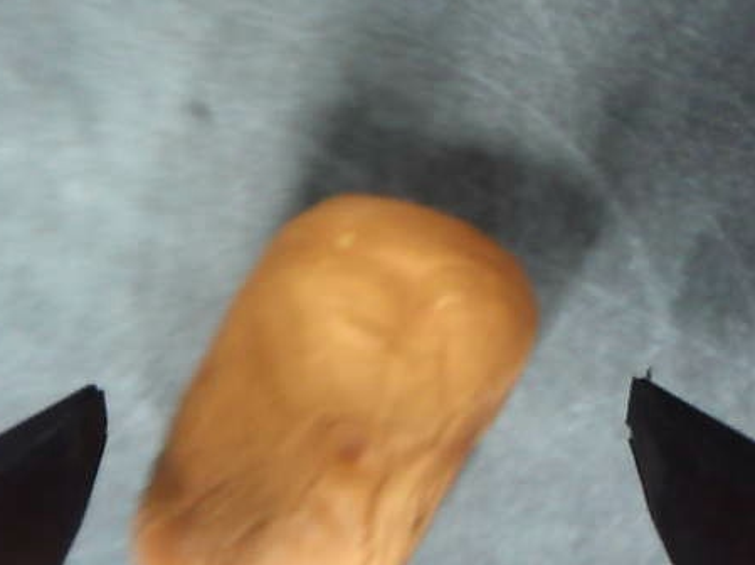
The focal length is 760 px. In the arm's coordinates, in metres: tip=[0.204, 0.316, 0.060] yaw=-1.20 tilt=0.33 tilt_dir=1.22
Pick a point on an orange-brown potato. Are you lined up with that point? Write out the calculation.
Orange-brown potato: pixel (370, 347)
Spot straight below the gripper: (372, 408)
Error right in the picture ≈ 0.002 m
Error up in the picture ≈ 0.014 m
Picture right, in the arm's axes = (cos(yaw), sin(yaw)) = (cos(-1.20), sin(-1.20)) = (0.362, -0.932)
Picture up, in the arm's axes = (-sin(yaw), cos(yaw)) = (0.932, 0.362)
Move = error right · picture right + error up · picture up = 0.002 · (0.362, -0.932) + 0.014 · (0.932, 0.362) = (0.014, 0.003) m
New position = tip + move = (0.204, 0.316) + (0.014, 0.003) = (0.218, 0.319) m
Distance to move = √(0.014² + 0.003²) = 0.014 m
Lined up (within 0.02 m)? 0.014 < 0.02, so yes
